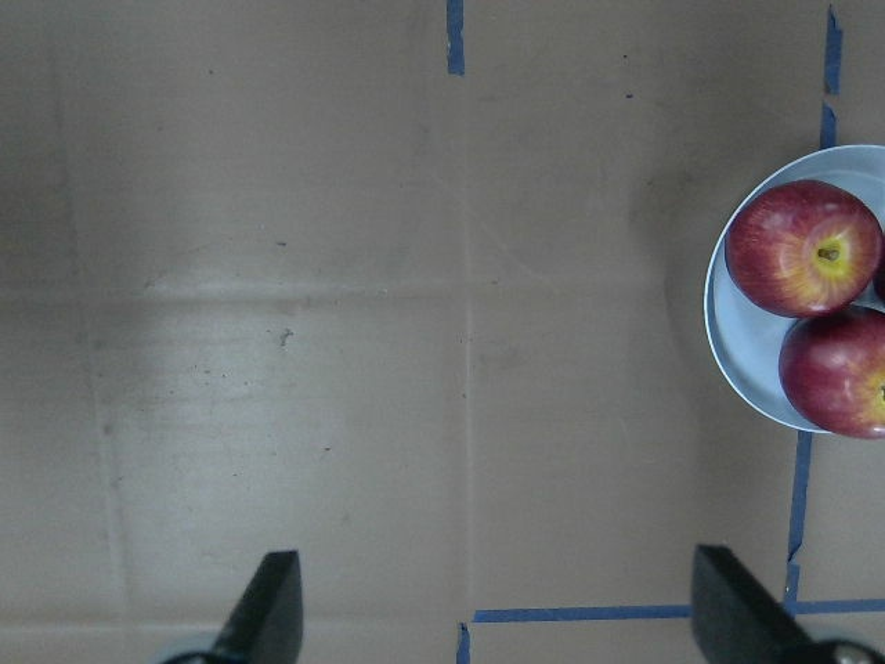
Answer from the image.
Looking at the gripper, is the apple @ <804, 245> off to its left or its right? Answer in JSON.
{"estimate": "right"}
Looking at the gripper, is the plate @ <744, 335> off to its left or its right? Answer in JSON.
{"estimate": "right"}
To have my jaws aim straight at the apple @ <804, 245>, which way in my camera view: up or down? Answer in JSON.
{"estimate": "up"}
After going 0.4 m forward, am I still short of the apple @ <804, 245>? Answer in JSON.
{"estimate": false}
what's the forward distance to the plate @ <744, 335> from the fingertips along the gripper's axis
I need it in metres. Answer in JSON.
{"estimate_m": 0.258}
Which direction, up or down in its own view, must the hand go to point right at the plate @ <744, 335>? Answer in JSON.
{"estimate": "up"}
